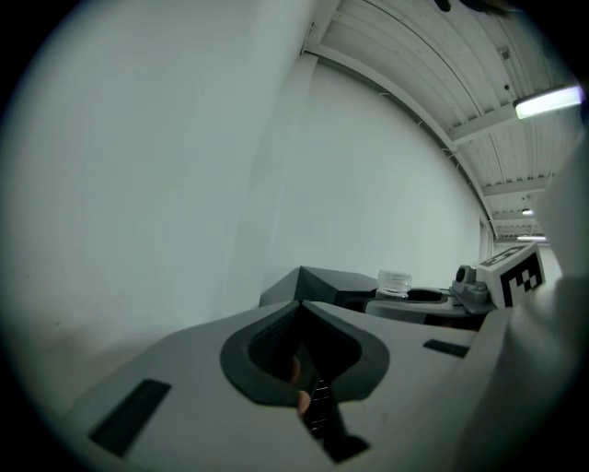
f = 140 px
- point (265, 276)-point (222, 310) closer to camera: point (222, 310)
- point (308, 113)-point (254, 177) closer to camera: point (254, 177)
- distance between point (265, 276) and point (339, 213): 50.9 centimetres
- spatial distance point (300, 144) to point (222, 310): 90.8 centimetres
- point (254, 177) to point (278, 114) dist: 40.3 centimetres
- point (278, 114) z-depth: 61.0 centimetres
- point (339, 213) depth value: 74.4 centimetres
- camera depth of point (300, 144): 69.0 centimetres
